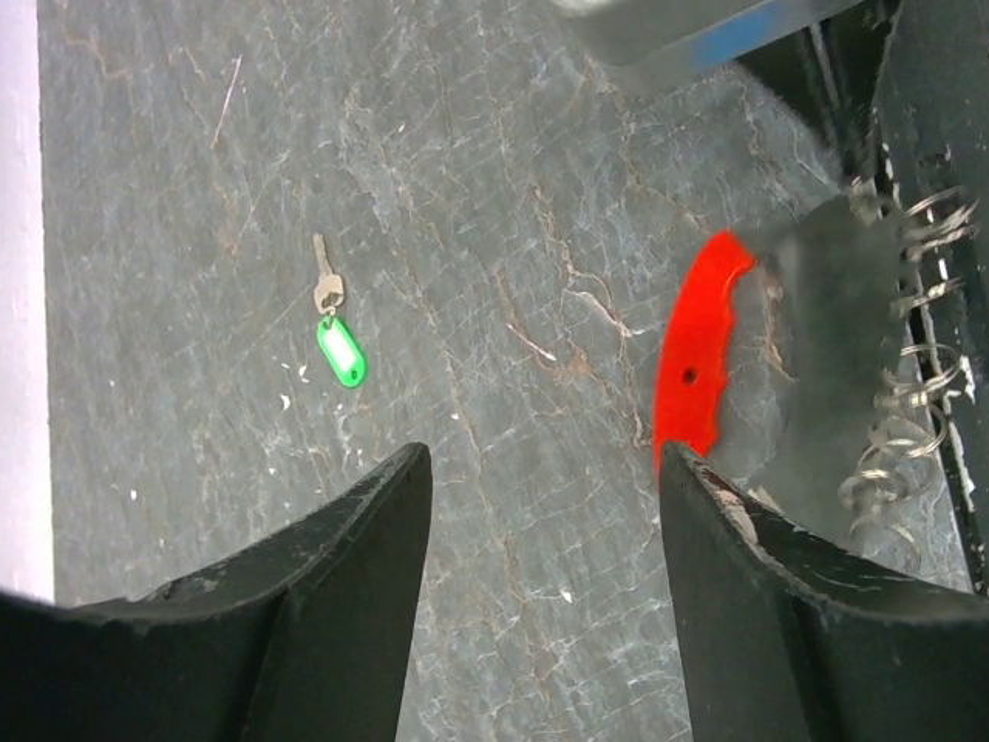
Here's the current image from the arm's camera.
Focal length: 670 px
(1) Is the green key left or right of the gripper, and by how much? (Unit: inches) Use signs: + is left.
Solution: +4.8
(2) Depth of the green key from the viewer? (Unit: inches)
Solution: 15.5
